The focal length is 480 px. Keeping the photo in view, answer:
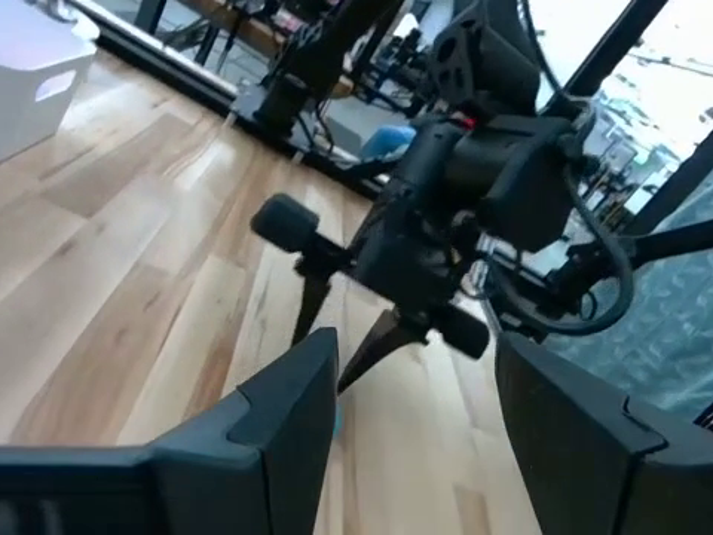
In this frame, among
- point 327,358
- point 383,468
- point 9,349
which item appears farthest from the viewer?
point 383,468

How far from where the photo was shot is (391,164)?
0.754 m

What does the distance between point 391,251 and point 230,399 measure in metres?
0.235

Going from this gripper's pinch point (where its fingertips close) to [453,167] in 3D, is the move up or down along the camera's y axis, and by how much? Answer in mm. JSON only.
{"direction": "up", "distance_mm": 85}

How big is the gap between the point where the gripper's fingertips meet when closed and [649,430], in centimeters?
5.2

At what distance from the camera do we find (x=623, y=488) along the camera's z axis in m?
0.060

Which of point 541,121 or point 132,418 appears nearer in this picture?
point 132,418

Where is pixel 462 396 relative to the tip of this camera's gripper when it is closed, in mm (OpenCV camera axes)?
(87, 104, 350)

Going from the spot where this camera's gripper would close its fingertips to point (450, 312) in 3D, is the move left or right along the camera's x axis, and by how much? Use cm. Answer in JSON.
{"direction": "right", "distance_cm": 5.4}

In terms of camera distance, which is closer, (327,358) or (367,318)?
(327,358)

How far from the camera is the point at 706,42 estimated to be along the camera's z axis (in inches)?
136.52

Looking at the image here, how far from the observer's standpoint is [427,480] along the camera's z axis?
343mm

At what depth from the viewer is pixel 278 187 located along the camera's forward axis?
0.616 meters

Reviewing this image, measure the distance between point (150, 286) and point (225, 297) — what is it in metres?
0.056

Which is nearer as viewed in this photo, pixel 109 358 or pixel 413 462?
pixel 109 358

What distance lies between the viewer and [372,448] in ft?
1.115

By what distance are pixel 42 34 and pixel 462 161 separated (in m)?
0.373

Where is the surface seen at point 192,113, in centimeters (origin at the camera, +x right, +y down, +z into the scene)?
(-21.7, -20.4, 65.1)

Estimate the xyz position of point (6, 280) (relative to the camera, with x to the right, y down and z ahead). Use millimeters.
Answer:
(-203, 7, 290)

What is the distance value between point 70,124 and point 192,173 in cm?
11.5

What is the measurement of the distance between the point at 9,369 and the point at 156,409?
0.239 feet

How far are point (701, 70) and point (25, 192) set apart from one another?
444.6 centimetres

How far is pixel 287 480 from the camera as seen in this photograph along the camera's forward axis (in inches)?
2.60

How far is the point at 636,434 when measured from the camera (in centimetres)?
6.1

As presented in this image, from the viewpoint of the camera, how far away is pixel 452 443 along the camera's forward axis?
0.393m

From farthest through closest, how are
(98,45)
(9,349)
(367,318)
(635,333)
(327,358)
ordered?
(635,333) > (98,45) > (367,318) > (9,349) > (327,358)

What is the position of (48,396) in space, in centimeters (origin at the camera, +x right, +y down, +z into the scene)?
(-15.4, 6.4, 24.7)
